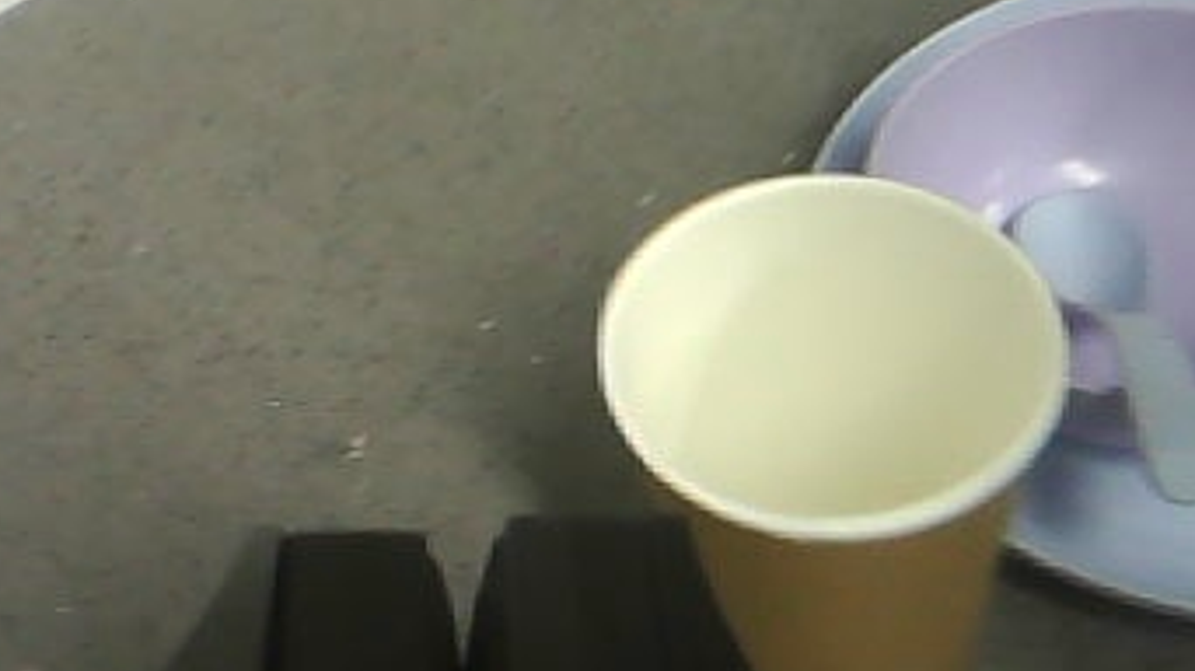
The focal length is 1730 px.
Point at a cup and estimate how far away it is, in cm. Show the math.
Pixel: (833, 358)
Endpoints: (735, 185), (981, 624)
Apparent span = sqrt((981 - 735)^2 + (624 - 185)^2) = 503 px
Real span: about 10.5 cm
Distance from the camera = focal length * real span / apparent span = 1730 * 10.5 / 503 = 36.1 cm
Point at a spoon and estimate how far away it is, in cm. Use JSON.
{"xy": [1081, 242], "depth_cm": 48.3}
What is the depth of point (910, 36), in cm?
57.1
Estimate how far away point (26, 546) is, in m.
0.500
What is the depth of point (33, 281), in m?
0.571
